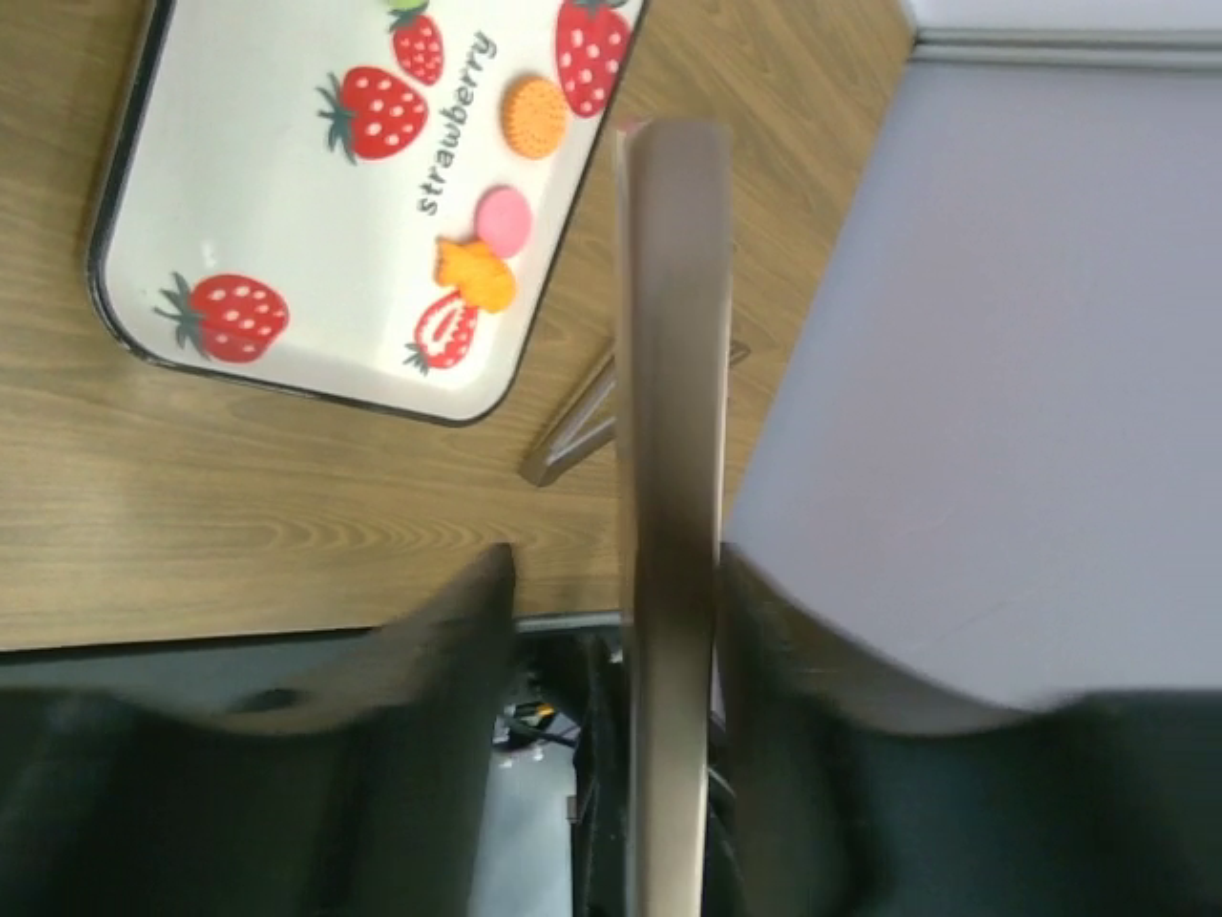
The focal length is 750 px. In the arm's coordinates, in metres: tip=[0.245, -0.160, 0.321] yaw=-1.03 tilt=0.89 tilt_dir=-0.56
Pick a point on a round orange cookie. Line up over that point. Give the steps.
Round orange cookie: pixel (531, 109)
Where the gripper would land: (109, 279)
Offset right in the picture ≈ 0.258 m
Offset up in the picture ≈ 0.049 m
Picture right, in the arm's axes = (cos(yaw), sin(yaw)) = (cos(-1.03), sin(-1.03)) = (0.515, -0.857)
Picture up, in the arm's axes = (-sin(yaw), cos(yaw)) = (0.857, 0.515)
Move = offset right × picture right + offset up × picture up = 0.258 × (0.515, -0.857) + 0.049 × (0.857, 0.515) = (0.175, -0.196) m
Target = tip + move = (0.245, -0.160) + (0.175, -0.196) = (0.420, -0.356) m
Distance to move = √(0.175² + (-0.196)²) = 0.263 m
Lined up before moving (within 0.02 m)? 0.263 ≥ 0.02, so no
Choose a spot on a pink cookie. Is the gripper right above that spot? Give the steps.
Pink cookie: pixel (503, 214)
Where the gripper would land: (109, 279)
Offset right in the picture ≈ 0.233 m
Offset up in the picture ≈ -0.012 m (measured in the arm's xy plane; from this camera angle, the point appears above the landing spot)
Picture right, in the arm's axes = (cos(yaw), sin(yaw)) = (cos(-1.03), sin(-1.03)) = (0.515, -0.857)
Picture up, in the arm's axes = (-sin(yaw), cos(yaw)) = (0.857, 0.515)
Move = offset right × picture right + offset up × picture up = 0.233 × (0.515, -0.857) + (-0.012) × (0.857, 0.515) = (0.110, -0.206) m
Target = tip + move = (0.245, -0.160) + (0.110, -0.206) = (0.355, -0.366) m
Distance to move = √(0.110² + (-0.206)²) = 0.234 m
Lined up (within 0.02 m)? 0.234 ≥ 0.02, so no
